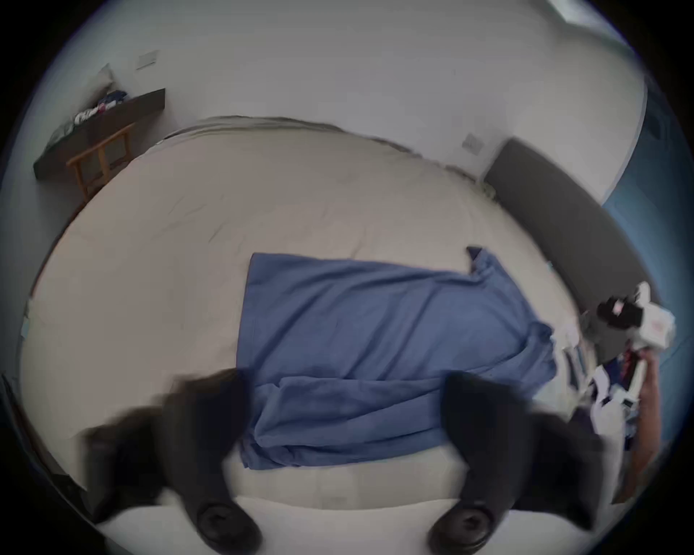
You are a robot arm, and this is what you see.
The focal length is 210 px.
Prompt: Compare the depth of the spot at pixel (377, 374) and the spot at pixel (378, 295); which is closer to the camera?
Response: the spot at pixel (377, 374)

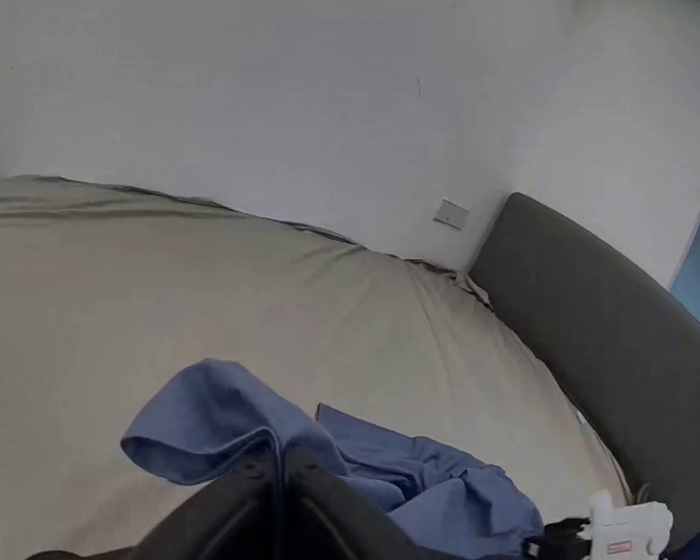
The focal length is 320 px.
Prompt: Compare the depth of the spot at pixel (29, 236) and the spot at pixel (50, 325); which is closer to the camera?
Response: the spot at pixel (50, 325)

